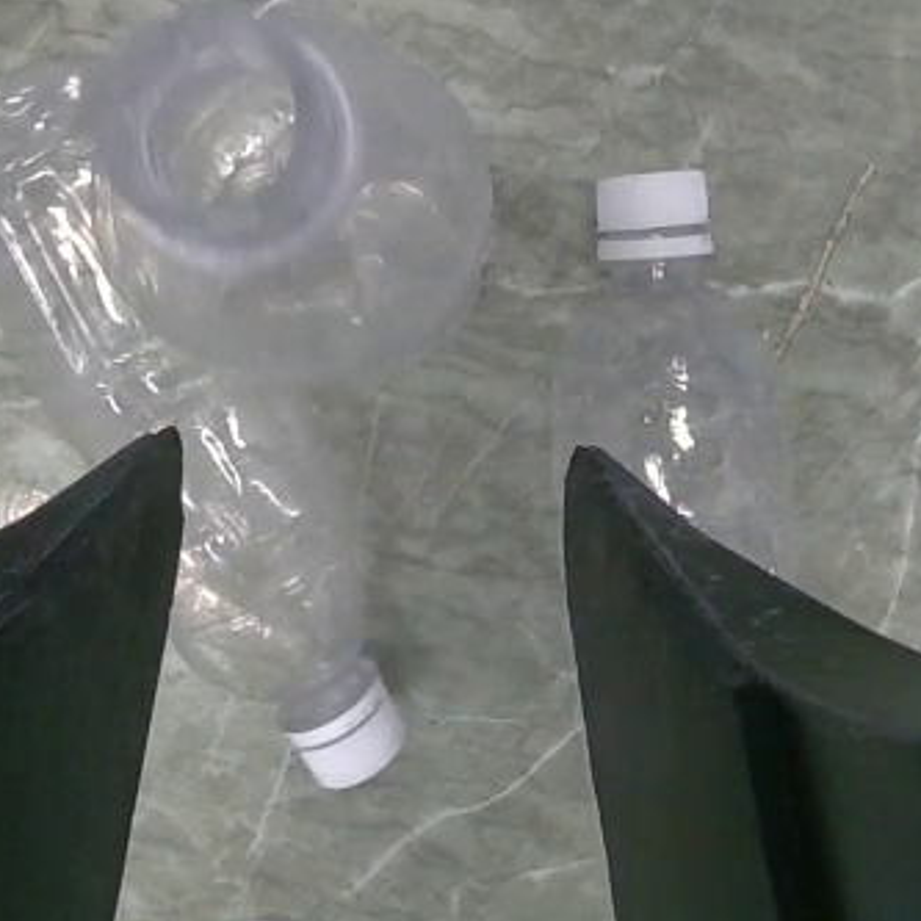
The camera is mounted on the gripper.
If you stood in front of the camera, facing it, which way, right or left, would you turn your head to look straight at the bottle at pixel <659, 377>?
Left
If the hand sits mid-frame, which side of it, left or right, has less room to spare because of the cap at pixel <654, 217>?
Right
